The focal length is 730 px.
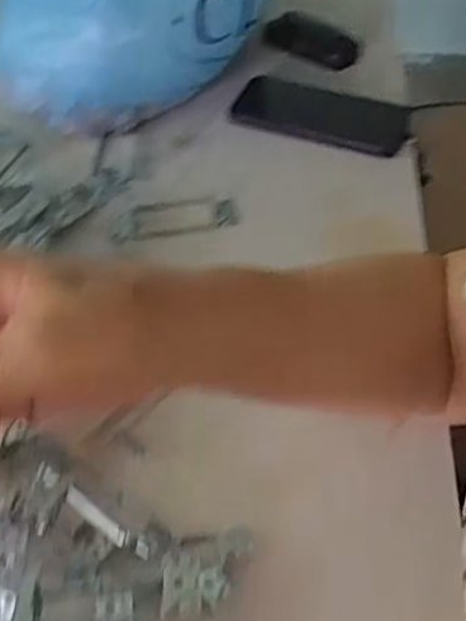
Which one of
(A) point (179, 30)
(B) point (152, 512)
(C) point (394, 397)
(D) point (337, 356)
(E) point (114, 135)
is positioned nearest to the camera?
(D) point (337, 356)

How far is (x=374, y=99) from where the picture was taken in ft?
2.419

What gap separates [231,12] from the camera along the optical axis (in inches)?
25.38

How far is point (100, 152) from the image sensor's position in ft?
2.197

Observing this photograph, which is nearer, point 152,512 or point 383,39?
point 152,512

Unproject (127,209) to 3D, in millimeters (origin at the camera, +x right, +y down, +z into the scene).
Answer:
(-91, -87, 626)

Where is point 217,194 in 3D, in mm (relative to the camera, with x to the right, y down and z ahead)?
(-14, -102, 639)

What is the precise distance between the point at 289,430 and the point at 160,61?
359 mm

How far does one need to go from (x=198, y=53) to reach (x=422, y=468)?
409mm

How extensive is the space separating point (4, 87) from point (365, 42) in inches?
15.44

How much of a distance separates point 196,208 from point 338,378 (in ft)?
0.926

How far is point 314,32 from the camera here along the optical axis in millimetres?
799

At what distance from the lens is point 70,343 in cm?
25.7

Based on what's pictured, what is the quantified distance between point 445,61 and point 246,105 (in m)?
1.162

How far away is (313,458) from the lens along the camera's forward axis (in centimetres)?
49.8

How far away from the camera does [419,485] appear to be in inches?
19.55

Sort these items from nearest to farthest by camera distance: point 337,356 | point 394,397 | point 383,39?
point 337,356, point 394,397, point 383,39

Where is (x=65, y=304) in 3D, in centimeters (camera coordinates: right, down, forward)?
(-6.1, -0.2, 26.5)

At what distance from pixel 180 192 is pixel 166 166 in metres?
0.042

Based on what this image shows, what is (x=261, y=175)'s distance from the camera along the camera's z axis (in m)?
0.659

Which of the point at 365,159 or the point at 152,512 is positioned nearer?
the point at 152,512

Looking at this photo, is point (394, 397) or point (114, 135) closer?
point (394, 397)

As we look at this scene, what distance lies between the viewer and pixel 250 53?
69.9 cm
